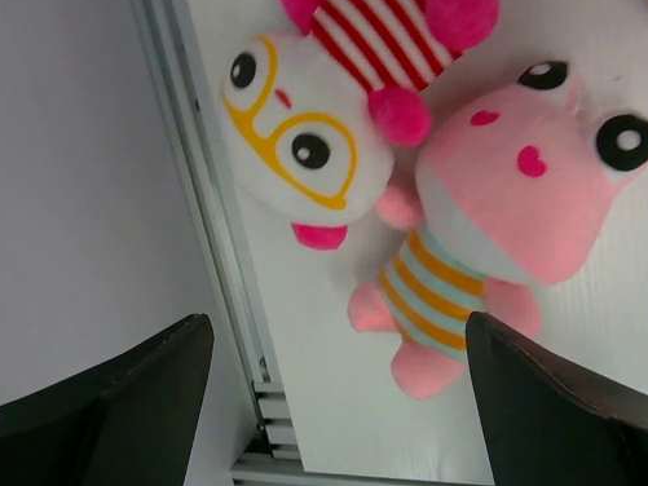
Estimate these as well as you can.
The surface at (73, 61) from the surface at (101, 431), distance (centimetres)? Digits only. 35.0
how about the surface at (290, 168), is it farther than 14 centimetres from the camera Yes.
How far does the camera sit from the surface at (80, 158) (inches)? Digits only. 14.3
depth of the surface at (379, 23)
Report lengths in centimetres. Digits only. 26.4
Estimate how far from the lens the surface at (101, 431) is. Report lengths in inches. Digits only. 3.2
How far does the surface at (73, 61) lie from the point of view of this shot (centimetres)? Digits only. 36.0
